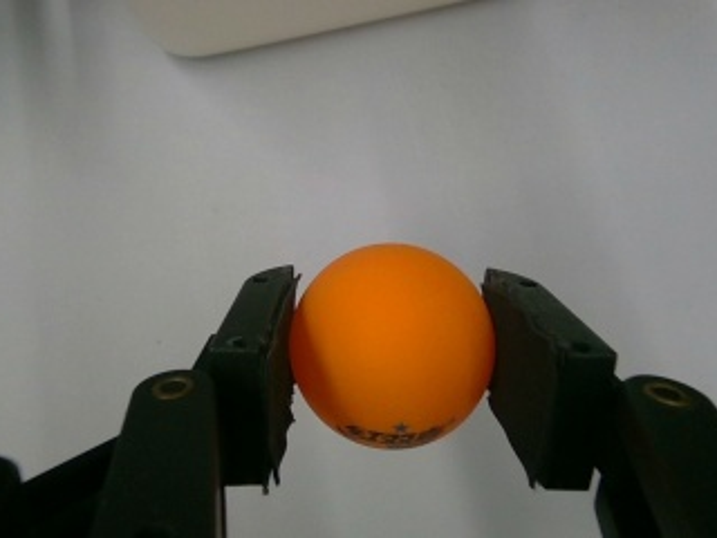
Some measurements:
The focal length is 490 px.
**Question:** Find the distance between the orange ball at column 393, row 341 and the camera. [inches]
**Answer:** 2.7 inches

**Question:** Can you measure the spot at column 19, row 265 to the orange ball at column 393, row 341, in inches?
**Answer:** 10.0 inches

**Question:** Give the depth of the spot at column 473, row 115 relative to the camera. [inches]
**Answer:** 10.8 inches

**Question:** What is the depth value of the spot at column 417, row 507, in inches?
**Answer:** 8.9 inches

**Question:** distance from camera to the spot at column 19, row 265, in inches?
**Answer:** 9.7 inches

